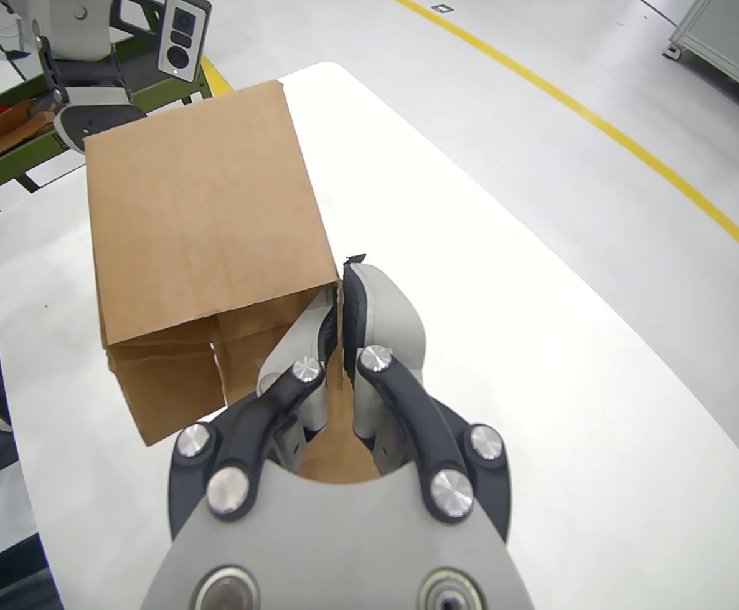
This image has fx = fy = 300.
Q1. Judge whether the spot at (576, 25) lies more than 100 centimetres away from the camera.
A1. yes

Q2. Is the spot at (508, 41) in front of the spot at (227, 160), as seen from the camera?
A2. no

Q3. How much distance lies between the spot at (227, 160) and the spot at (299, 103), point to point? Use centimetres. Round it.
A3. 42 centimetres

